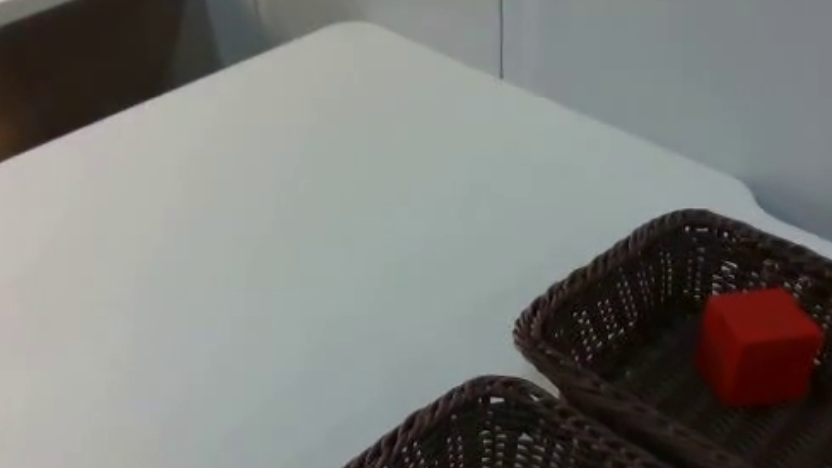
Estimate the width of the red cube at (x=761, y=344): is it below 3.4 cm?
Nope.

In this wrist photo, which way must the red cube at (x=761, y=344) be shifted sideways to sit at the horizontal centre?
Left.

